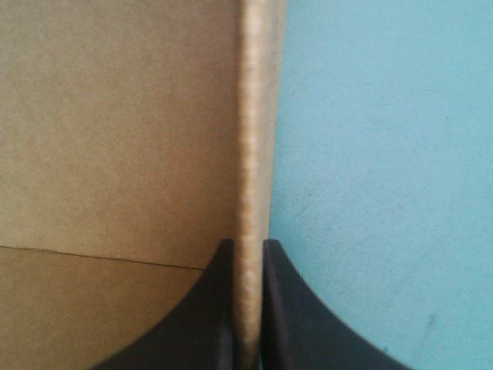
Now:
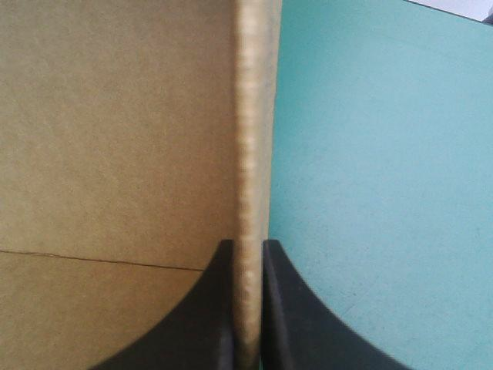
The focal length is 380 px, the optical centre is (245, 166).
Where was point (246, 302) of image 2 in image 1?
moved
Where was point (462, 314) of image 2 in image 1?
[423, 208]
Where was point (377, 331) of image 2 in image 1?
[332, 231]
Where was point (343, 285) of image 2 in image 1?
[298, 186]
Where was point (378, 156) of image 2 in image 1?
[341, 36]
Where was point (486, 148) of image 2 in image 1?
[463, 23]
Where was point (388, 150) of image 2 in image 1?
[353, 29]
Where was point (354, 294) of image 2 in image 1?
[309, 194]
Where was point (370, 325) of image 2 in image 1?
[325, 226]
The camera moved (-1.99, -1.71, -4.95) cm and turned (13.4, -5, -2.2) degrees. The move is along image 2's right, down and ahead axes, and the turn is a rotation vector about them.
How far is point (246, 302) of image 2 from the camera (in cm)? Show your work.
Same point in image 1: it moved, so can't triangulate
Estimated depth ≈ 8.7 cm
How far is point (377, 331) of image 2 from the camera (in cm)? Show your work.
Same point in image 1: (332, 231)
Lens distortion: small
With the camera's turn undone = (332, 231) rotated by (-13.4, 5, 2.2) degrees = (371, 336)
Disparity in x = 371 - 377 = -6 px, too small to triangulate
Estimated depth ≈ 30.1 cm
